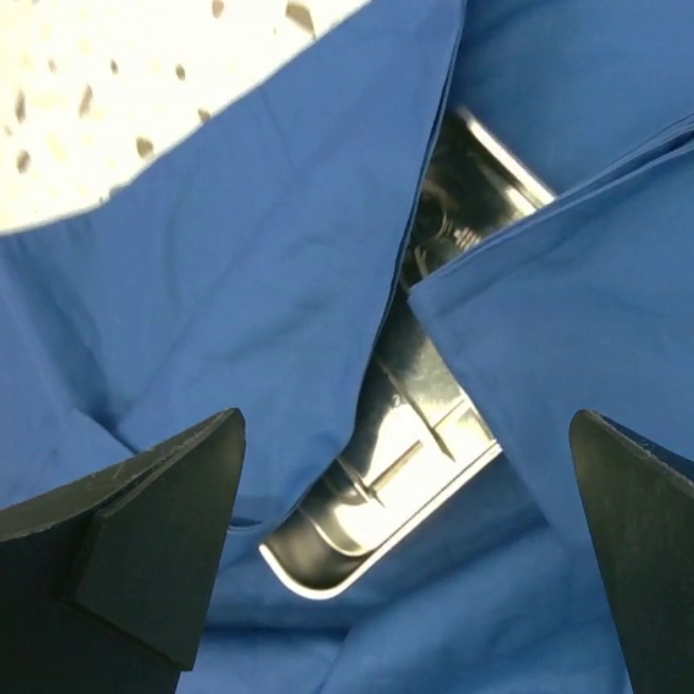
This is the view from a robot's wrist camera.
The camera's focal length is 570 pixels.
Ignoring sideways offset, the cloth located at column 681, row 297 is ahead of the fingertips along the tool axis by 0.080 m.
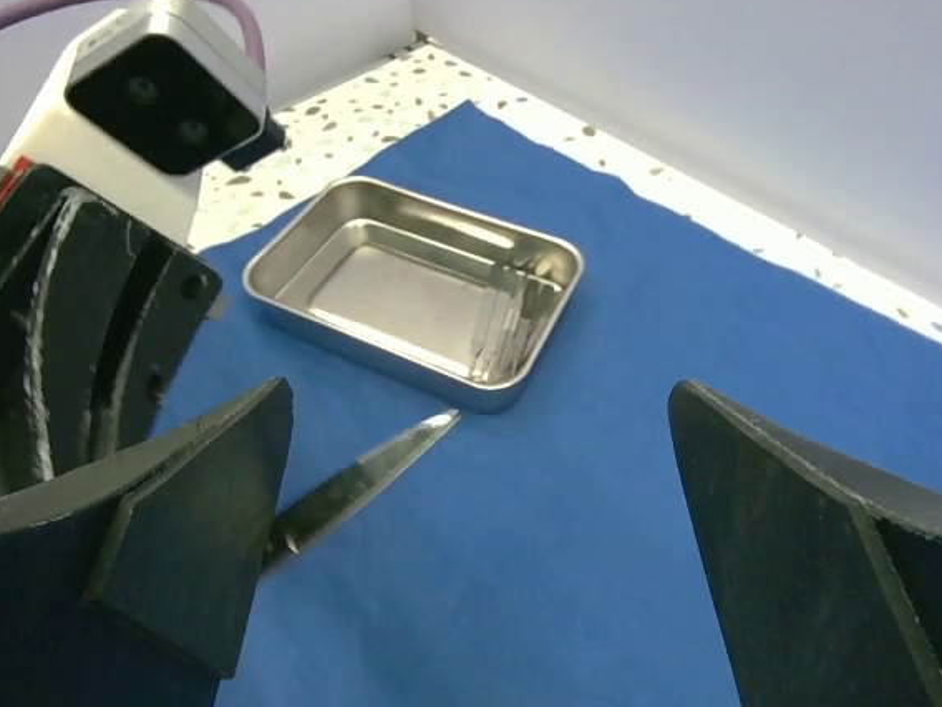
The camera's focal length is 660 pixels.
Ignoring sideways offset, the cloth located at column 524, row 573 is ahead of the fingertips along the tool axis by 0.052 m.
